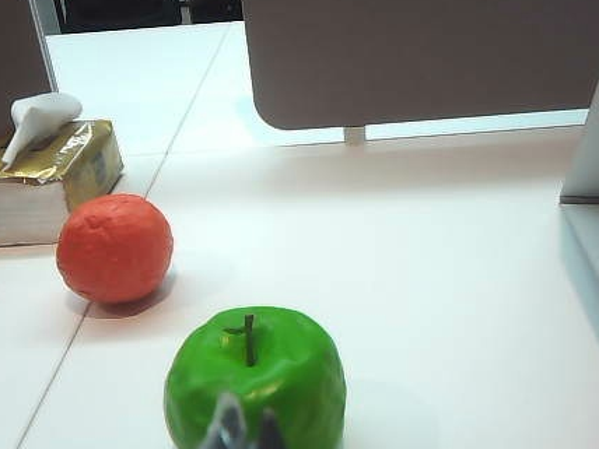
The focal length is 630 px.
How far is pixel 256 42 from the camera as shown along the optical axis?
23.63 inches

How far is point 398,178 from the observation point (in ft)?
1.88

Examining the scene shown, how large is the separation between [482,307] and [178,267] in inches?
8.45

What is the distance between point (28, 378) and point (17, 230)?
171mm

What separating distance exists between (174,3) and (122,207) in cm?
299.8

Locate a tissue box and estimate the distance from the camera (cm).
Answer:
(31, 181), 48.8 cm

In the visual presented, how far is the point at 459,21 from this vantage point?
0.59 meters

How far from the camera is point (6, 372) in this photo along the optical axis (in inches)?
15.07

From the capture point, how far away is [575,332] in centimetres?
37.2

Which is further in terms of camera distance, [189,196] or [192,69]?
[192,69]

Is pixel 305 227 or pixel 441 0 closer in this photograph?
pixel 305 227

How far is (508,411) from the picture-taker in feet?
1.06

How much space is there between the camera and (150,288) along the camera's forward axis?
1.382 ft

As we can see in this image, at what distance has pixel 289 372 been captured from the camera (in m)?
0.26

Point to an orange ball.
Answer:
(116, 248)

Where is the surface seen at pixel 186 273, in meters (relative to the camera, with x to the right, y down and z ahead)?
(-0.081, 0.035, 0.460)

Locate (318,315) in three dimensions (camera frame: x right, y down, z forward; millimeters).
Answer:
(12, 57, 406)

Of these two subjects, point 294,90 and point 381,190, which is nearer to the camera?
point 381,190

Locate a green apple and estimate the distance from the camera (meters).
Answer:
[258, 389], 0.252 meters

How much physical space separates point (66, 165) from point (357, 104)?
0.28 m
